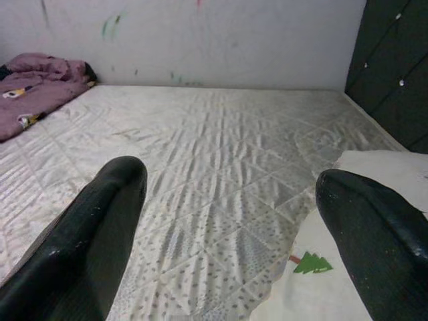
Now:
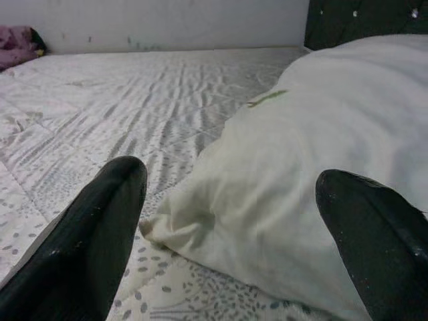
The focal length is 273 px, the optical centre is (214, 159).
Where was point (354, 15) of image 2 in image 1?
[401, 84]
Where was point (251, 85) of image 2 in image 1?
[289, 153]
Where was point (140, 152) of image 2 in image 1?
[187, 251]
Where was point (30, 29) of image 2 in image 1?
[84, 64]
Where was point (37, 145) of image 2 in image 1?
hidden
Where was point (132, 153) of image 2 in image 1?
[180, 252]
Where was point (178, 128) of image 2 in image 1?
[221, 218]
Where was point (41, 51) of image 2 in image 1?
[92, 83]
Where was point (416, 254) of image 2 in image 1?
on the gripper
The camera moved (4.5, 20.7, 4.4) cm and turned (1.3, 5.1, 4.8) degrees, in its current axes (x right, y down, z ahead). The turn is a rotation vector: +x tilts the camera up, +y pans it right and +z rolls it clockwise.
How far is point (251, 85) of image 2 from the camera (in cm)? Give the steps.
Same point in image 1: (289, 153)
Lens distortion: small
With the camera's turn undone = (289, 153) rotated by (-1.3, -5.1, -4.8) degrees = (263, 154)
Disparity in y = 154 - 85 = 69 px
Pixels from centre = 154 - 159 = -5 px
Depth = (focal length × move down - pixels from centre × move ahead) / disparity = (273 × 20.7 - (-5) × 4.4) / 69 = (5651.1 - (-22)) / 69 = 5673.1 / 69 = 82.2 cm
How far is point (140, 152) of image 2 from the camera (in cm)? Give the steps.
Same point in image 1: (187, 251)
Lens distortion: small
With the camera's turn undone = (187, 251) rotated by (-1.3, -5.1, -4.8) degrees = (170, 262)
Disparity in y = 262 - 152 = 110 px
Pixels from centre = 262 - 159 = 103 px
Depth = (focal length × move down - pixels from centre × move ahead) / disparity = (273 × 20.7 - 103 × 4.4) / 110 = (5651.1 - 453.2) / 110 = 5197.9 / 110 = 47.3 cm
